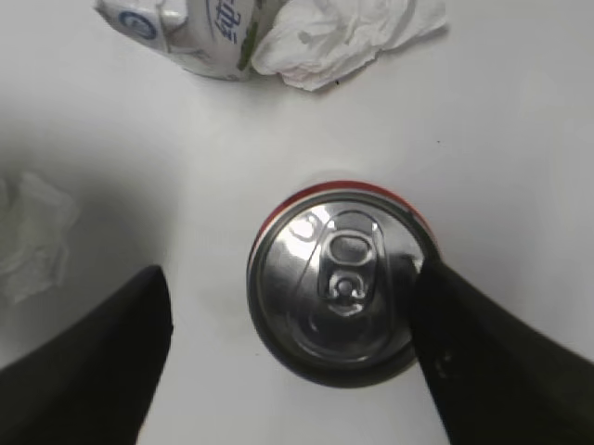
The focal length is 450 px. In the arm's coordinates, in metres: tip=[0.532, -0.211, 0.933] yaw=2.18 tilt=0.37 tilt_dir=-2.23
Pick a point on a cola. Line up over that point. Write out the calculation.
Cola: pixel (336, 281)
Spot straight below the gripper: (295, 299)
Error right in the image ~ 0.011 m
Error up in the image ~ 0.006 m
Image right, in the arm's axes = (cos(yaw), sin(yaw)) = (cos(2.18), sin(2.18)) = (-0.572, 0.820)
Image up, in the arm's axes = (-sin(yaw), cos(yaw)) = (-0.820, -0.572)
Move = error right * image right + error up * image up = 0.011 * (-0.572, 0.820) + 0.006 * (-0.820, -0.572) = (-0.011, 0.006) m
New position = tip + move = (0.532, -0.211) + (-0.011, 0.006) = (0.521, -0.205) m
Distance to move = sqrt((-0.011)**2 + 0.006**2) = 0.013 m
Lined up already (within 0.02 m)? 0.013 < 0.02, so yes
